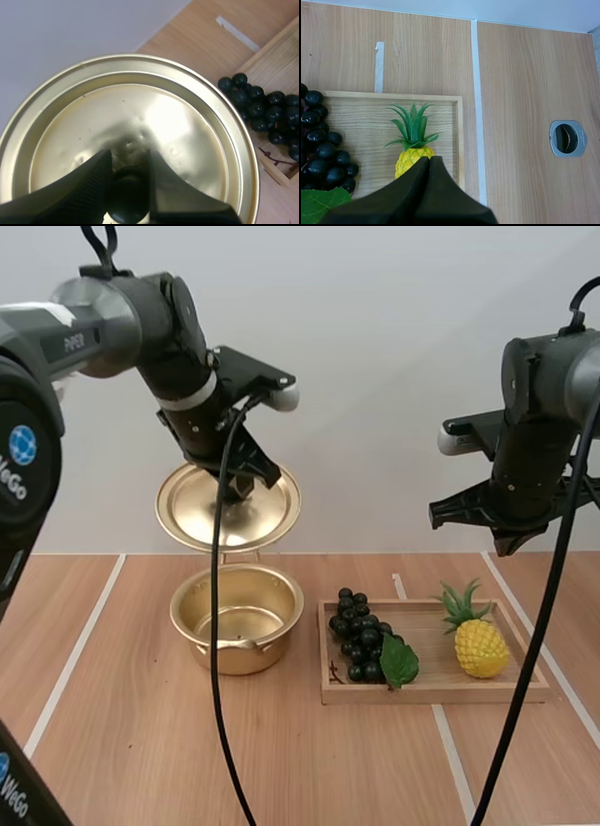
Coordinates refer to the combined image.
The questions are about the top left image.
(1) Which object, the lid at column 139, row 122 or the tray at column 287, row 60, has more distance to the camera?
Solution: tray
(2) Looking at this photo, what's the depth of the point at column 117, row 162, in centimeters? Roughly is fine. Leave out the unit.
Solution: 14
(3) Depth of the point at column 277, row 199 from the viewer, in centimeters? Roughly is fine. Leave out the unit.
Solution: 27
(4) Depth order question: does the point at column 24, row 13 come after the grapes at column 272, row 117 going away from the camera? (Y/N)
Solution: Y
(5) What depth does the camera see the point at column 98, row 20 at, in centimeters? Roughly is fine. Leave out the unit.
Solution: 34
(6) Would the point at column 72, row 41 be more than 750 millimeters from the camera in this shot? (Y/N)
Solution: N
